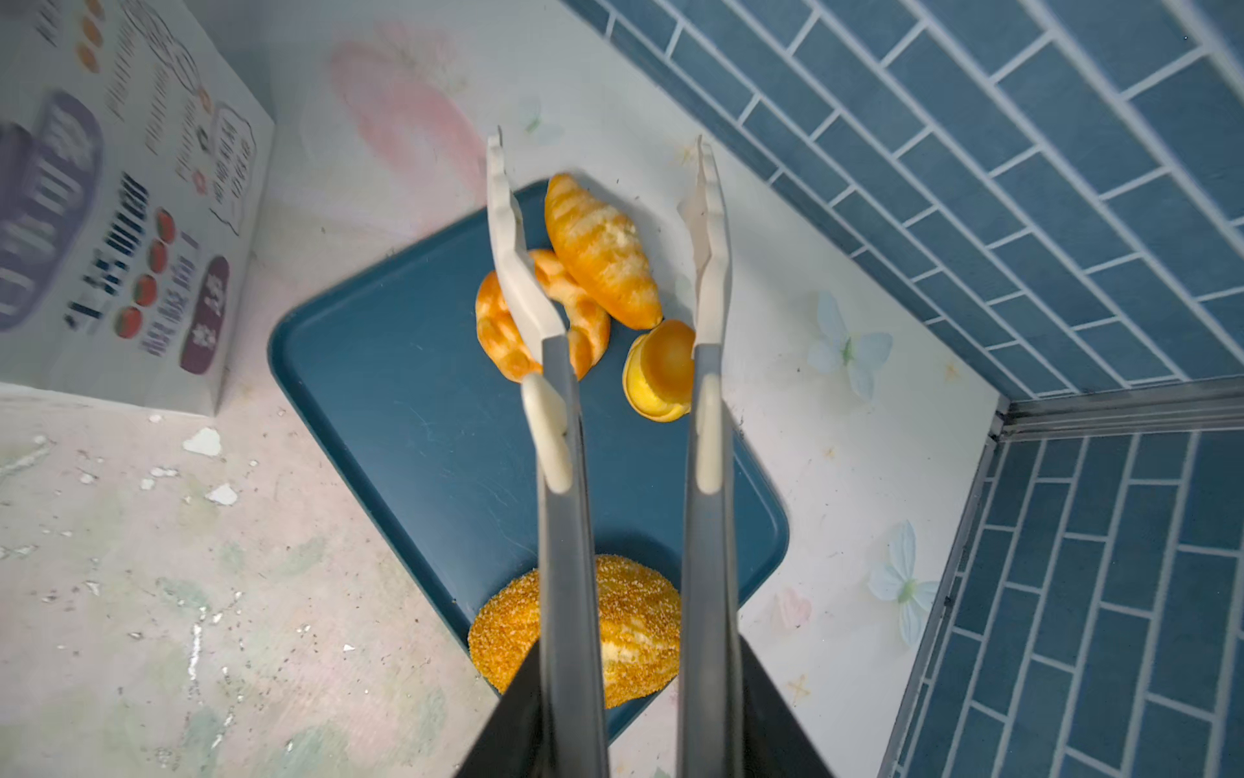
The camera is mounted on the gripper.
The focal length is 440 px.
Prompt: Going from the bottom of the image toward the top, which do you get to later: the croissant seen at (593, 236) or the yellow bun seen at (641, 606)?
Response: the croissant

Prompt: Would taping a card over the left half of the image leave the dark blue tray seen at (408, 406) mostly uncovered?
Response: no

